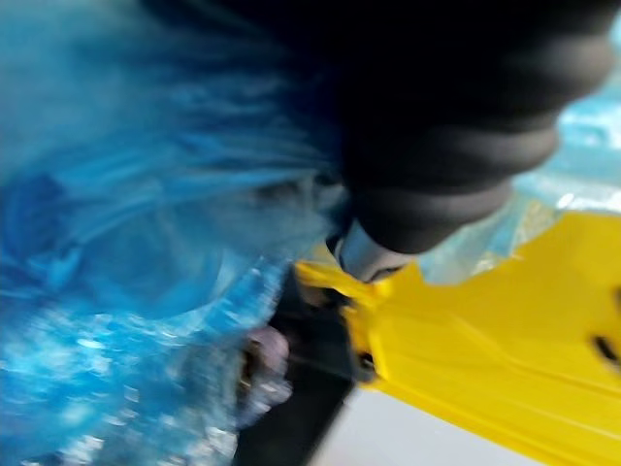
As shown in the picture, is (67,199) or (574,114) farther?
(574,114)

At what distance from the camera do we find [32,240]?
0.078 metres

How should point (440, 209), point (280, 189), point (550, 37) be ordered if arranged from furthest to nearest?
point (280, 189)
point (440, 209)
point (550, 37)

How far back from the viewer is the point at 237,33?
0.225 feet

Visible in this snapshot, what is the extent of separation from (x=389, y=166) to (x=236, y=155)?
4.5cm

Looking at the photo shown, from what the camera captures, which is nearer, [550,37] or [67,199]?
[550,37]

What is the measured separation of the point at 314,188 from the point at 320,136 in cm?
1.8

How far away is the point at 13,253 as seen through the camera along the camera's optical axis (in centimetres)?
7.7

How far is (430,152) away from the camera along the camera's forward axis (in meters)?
0.058

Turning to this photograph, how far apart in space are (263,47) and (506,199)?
7.0cm

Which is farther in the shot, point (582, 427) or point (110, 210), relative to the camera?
point (582, 427)

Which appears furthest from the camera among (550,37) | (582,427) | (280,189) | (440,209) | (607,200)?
(582,427)

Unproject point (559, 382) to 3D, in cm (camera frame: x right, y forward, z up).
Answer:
(19.9, 24.4, -11.8)

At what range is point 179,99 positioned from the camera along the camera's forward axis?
0.245ft

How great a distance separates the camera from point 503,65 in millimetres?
45

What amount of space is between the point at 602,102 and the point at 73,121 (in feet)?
0.557

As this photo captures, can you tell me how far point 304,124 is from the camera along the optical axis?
0.267ft

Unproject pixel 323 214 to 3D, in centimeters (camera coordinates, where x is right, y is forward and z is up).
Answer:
(0.1, 10.2, 0.9)

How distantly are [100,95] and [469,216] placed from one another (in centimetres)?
9.3

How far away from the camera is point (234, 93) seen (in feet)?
0.249

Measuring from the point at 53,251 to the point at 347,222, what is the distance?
8.9 cm

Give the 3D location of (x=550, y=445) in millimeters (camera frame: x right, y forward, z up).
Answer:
(208, 263, -185)

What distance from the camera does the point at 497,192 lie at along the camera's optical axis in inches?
2.68
